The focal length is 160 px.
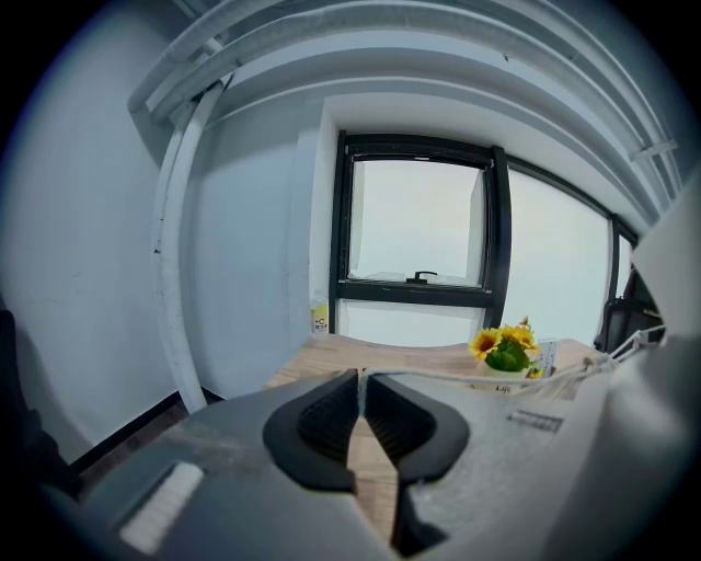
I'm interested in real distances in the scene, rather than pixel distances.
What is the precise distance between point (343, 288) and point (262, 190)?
607mm

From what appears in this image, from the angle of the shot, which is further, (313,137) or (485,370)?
(313,137)

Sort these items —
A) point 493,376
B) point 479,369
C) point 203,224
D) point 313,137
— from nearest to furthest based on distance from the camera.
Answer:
point 493,376 < point 479,369 < point 313,137 < point 203,224

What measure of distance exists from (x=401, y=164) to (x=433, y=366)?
975mm

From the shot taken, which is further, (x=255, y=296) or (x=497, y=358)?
(x=255, y=296)

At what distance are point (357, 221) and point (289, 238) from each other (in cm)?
43.8

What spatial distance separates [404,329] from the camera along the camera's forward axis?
0.90 metres

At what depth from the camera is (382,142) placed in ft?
2.40

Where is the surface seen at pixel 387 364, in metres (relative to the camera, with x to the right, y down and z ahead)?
(0.102, 0.244, 0.465)

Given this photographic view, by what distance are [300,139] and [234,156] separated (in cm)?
39.2

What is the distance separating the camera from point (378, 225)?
0.87m

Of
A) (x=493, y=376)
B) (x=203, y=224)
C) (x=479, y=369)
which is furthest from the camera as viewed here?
(x=203, y=224)

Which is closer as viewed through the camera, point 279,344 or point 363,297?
point 279,344

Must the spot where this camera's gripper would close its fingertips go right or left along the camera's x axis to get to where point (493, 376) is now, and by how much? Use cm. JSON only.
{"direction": "right", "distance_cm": 31.8}

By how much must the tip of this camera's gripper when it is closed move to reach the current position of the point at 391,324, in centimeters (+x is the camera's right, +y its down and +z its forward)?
(20.7, 17.9, 79.3)

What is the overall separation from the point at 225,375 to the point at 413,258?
4.345 feet

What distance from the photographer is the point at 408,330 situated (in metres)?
0.89

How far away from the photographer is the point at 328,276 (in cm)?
81.1

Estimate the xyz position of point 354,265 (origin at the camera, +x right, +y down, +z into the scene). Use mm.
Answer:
(6, -102, 922)

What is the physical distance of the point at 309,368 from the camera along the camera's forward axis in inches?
16.86

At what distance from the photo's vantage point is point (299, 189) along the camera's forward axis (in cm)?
55.3

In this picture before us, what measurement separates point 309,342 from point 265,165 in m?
0.76

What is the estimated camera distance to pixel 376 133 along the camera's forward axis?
72.9cm

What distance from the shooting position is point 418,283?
2.834ft

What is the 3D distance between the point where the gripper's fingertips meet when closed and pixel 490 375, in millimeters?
399

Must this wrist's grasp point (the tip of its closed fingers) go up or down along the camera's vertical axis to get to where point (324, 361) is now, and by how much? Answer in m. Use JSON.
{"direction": "down", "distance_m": 0.181}

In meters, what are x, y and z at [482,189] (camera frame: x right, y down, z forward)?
(0.733, -0.539, 0.720)
